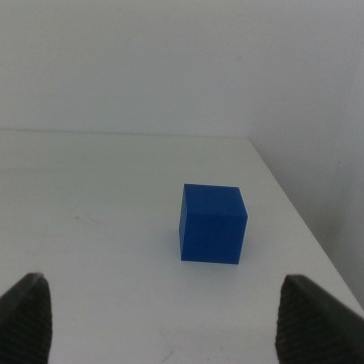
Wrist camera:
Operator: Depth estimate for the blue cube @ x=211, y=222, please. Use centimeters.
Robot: around 37.4 cm
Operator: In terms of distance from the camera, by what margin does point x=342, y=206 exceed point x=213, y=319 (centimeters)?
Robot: around 34.3 cm
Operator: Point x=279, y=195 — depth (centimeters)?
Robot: around 52.5 cm
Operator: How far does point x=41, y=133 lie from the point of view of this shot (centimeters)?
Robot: around 61.7 cm
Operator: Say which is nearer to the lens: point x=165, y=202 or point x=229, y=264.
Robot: point x=229, y=264
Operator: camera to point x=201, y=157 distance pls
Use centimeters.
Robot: around 60.0 cm
